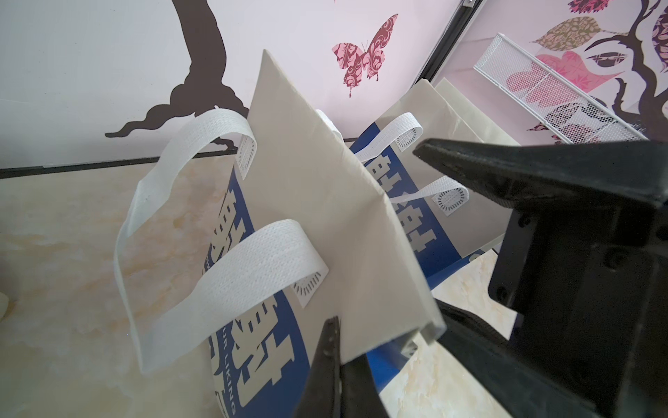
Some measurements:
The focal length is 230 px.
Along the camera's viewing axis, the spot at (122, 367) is 9 in out.
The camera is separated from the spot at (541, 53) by 21 in.
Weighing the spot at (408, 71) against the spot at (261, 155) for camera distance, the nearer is the spot at (261, 155).
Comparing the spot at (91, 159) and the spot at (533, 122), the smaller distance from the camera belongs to the spot at (91, 159).
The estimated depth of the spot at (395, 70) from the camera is 25 in.
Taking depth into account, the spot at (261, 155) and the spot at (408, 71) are 26 in apart.
